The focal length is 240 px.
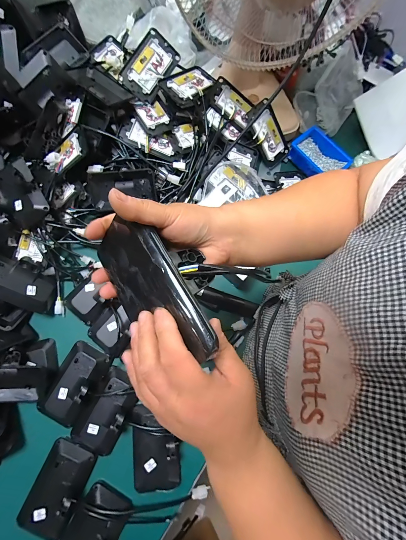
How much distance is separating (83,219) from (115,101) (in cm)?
29.8

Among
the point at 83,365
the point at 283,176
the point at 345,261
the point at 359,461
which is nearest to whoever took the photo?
the point at 359,461

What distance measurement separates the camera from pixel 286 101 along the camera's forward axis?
687 mm

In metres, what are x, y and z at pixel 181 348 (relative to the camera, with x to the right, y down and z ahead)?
(-0.017, 0.061, 0.187)

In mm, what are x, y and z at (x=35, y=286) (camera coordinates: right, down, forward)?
(-371, 36, 535)

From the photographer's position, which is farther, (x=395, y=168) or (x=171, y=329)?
(x=395, y=168)

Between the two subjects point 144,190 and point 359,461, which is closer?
point 359,461

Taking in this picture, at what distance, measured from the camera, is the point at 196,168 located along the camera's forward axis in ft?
2.054

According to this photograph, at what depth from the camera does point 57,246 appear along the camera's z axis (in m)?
0.570

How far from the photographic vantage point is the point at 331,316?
230 millimetres

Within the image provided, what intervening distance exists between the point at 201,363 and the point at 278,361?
16.2cm

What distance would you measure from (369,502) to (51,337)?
2.011 feet

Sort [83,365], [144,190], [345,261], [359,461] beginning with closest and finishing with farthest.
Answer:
[359,461] → [345,261] → [83,365] → [144,190]

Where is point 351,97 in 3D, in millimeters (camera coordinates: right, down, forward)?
(509, -596, 830)

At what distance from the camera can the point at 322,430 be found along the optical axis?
0.208 m

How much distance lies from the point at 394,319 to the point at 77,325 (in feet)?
1.942

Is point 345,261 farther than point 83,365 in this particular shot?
No

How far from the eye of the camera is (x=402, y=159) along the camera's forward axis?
24.9 cm

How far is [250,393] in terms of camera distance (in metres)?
0.212

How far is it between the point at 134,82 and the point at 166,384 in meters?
0.693

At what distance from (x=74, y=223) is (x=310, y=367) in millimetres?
592

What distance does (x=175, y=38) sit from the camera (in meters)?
0.624

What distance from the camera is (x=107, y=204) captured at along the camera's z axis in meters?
0.606
